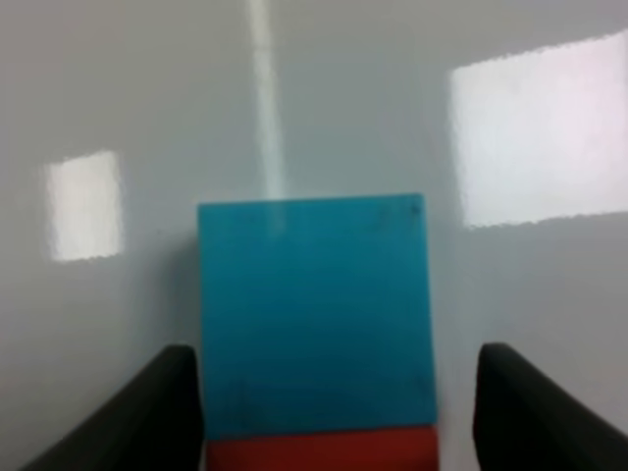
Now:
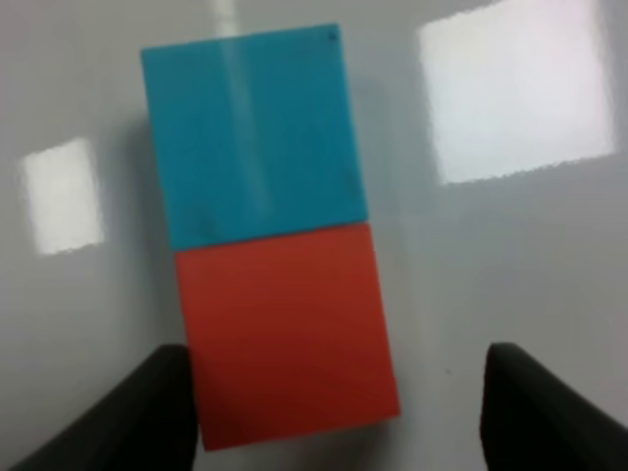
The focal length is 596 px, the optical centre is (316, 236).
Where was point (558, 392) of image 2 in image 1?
on the gripper
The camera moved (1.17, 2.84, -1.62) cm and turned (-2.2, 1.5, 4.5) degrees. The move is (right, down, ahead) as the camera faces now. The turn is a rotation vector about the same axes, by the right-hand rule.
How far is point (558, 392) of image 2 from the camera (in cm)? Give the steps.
Match in image 1: it moves with the camera, so can't triangulate
Depth by eye ≈ 9.6 cm
